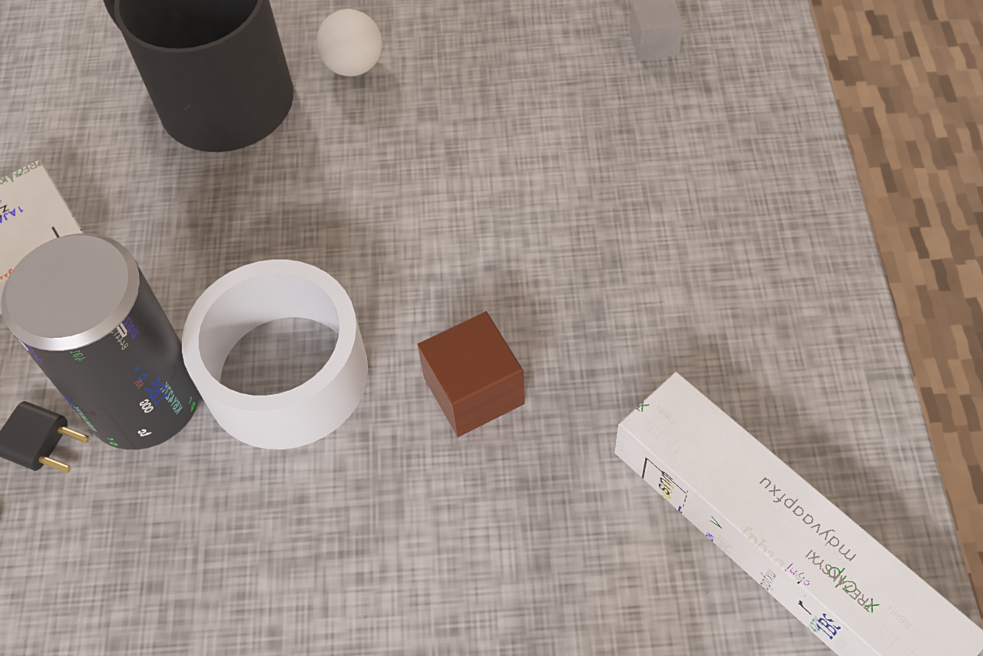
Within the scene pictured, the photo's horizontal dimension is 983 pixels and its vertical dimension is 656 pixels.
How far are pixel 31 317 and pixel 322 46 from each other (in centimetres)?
29.0

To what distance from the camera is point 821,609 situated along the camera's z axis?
53.8 cm

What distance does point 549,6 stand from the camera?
0.789m

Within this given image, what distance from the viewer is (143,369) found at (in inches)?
22.44

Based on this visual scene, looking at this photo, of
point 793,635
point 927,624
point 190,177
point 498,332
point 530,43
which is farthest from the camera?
point 530,43

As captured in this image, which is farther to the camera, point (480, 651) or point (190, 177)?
point (190, 177)

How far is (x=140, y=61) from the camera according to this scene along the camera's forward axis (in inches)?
26.75

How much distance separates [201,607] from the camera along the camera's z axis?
0.585 m

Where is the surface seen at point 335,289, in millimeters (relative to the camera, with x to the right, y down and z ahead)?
(-85, -21, 621)

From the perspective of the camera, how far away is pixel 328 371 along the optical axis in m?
0.596

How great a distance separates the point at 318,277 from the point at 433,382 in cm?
8.6

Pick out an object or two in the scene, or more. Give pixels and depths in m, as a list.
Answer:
- block (472, 373): 0.599 m

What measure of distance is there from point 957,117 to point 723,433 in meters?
1.458

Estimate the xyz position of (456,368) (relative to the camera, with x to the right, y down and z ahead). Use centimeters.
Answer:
(-1.8, 2.1, 60.1)

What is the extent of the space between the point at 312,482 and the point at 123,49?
359 mm

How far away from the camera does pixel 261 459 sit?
625mm

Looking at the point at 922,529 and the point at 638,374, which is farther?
the point at 638,374

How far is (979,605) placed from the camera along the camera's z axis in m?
1.439
